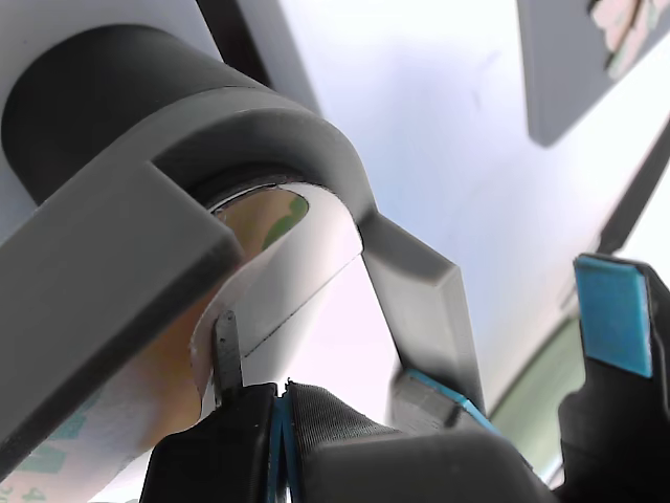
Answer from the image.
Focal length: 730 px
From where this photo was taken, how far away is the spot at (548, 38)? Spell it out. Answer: Thirty-one centimetres.
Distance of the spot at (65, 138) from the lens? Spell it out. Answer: Eleven centimetres.
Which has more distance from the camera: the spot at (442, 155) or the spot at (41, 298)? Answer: The spot at (442, 155).
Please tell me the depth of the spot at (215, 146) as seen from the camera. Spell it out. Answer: Ten centimetres.
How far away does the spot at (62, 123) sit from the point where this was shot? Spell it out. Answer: Twelve centimetres.
